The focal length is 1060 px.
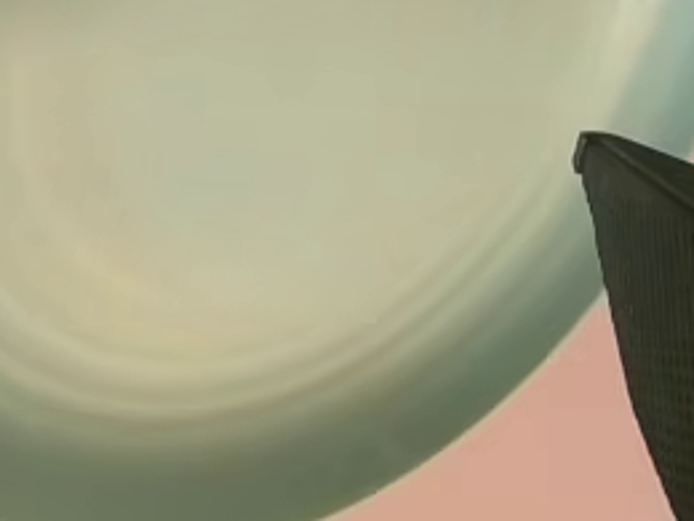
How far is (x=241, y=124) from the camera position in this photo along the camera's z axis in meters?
0.20

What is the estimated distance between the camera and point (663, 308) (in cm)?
11.1

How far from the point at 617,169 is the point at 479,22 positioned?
103 mm

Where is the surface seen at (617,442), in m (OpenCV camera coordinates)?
(0.086, 0.057, 0.367)

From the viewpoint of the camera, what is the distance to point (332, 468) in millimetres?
252

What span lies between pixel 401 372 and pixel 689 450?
149 mm

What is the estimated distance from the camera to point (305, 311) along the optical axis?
0.774ft

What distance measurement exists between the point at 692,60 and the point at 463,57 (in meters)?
0.06

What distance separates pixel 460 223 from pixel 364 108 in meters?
0.05

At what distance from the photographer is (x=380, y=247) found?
0.24 metres

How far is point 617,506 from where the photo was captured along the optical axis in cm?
39.3

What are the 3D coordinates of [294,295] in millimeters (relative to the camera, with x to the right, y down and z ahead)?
(-12, 7, 232)

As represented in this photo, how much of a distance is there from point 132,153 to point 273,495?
95 millimetres

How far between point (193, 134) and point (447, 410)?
0.10 m

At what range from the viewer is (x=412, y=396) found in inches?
10.13

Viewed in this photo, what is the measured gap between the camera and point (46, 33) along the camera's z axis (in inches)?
6.37

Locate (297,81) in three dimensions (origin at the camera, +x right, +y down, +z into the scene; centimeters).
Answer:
(-0.9, -3.4, 19.8)

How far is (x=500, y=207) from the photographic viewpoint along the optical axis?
251 mm
